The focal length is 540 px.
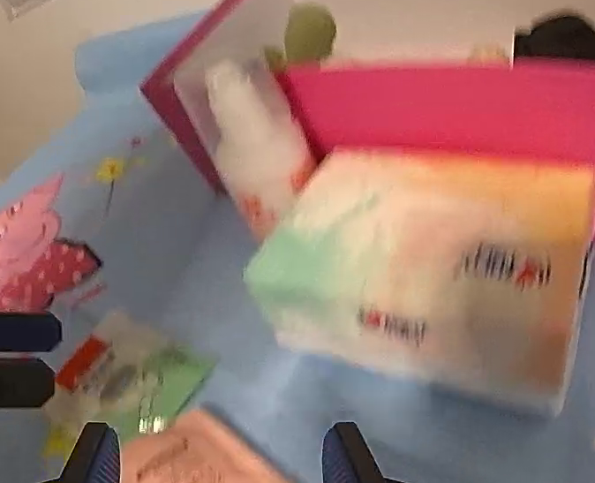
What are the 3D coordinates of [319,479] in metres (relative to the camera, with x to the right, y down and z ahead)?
(0.010, 0.090, 0.194)

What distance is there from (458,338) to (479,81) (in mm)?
98

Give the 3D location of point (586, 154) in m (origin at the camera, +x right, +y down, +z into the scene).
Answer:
(0.115, -0.036, 0.192)

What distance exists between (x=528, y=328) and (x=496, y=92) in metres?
0.092

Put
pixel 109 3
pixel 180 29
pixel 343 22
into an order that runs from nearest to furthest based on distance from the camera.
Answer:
pixel 343 22 → pixel 180 29 → pixel 109 3

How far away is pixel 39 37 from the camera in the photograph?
2.483ft

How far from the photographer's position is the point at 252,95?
232 millimetres

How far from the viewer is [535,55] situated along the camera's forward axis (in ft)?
0.842

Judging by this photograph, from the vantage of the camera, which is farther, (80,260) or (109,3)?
(109,3)

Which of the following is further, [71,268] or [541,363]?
[71,268]

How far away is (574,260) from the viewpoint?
0.164 meters

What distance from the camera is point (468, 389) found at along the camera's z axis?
0.193 m

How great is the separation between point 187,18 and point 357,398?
47.0 cm

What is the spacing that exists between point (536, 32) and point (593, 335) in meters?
0.168

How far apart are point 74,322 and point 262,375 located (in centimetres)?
14.3

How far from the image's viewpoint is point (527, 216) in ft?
0.598

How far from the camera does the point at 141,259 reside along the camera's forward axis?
34.2cm

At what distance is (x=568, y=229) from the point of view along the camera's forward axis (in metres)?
0.173

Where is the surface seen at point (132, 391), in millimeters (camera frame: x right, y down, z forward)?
(-79, 72, 247)

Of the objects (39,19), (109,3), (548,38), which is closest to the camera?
(548,38)

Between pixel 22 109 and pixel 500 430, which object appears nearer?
pixel 500 430

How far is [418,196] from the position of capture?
0.207 m

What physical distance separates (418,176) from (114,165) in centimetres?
32.4
